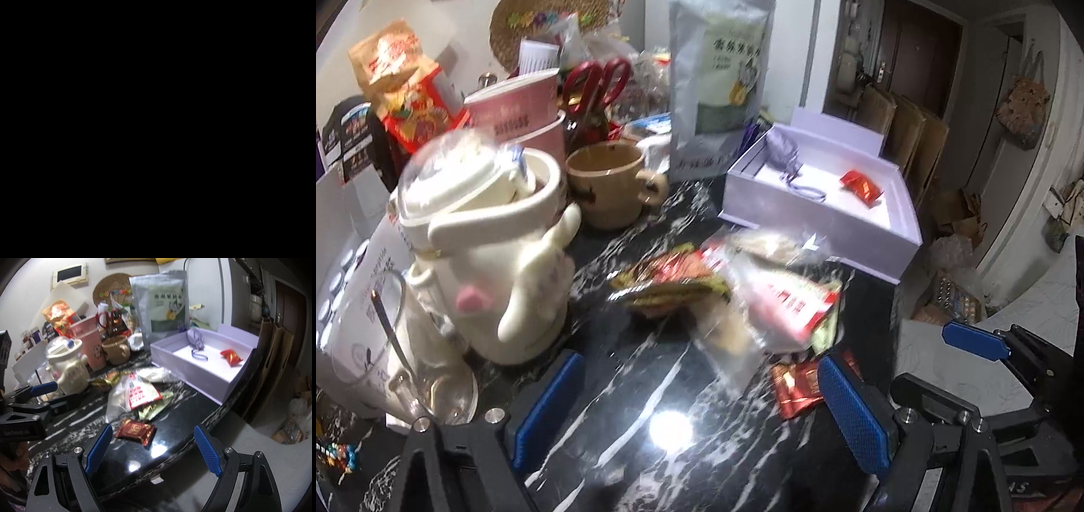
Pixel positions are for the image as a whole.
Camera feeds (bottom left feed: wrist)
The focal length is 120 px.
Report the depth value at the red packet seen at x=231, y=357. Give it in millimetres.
280 mm
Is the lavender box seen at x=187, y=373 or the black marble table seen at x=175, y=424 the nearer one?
the black marble table
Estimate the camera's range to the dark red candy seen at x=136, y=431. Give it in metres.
0.186 m
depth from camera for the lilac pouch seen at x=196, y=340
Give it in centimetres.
34.9 cm
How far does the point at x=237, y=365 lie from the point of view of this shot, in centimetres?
28.5 cm
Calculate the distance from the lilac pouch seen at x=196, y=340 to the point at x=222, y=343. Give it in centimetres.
9.3 cm
